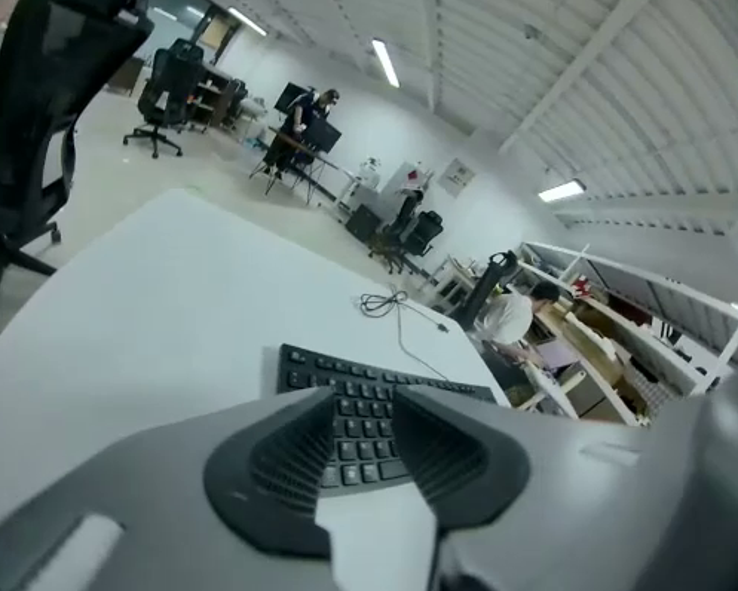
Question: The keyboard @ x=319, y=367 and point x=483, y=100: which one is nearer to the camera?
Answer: The keyboard @ x=319, y=367.

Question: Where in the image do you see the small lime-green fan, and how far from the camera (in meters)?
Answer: Can't see any small lime-green fan.

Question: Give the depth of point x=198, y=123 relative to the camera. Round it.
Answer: 2.4 m.

